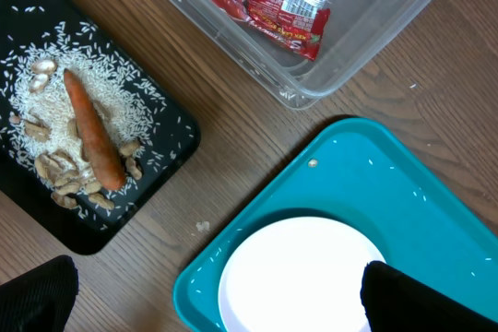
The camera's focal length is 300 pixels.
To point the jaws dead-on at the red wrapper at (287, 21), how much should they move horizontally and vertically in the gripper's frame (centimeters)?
right: 6.1 cm, up: 7.2 cm
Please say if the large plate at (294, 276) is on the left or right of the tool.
right
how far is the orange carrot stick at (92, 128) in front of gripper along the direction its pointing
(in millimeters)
~216 mm
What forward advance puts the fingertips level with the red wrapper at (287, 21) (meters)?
~0.234 m
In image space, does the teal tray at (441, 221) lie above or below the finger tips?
above
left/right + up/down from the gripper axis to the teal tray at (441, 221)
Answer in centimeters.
right: 23.9 cm, down: 12.2 cm
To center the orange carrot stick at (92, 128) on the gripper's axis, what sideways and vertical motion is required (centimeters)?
left: 12.9 cm, down: 2.5 cm
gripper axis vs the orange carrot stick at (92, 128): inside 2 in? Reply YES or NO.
NO
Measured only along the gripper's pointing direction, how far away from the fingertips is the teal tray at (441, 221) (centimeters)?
~19.2 cm
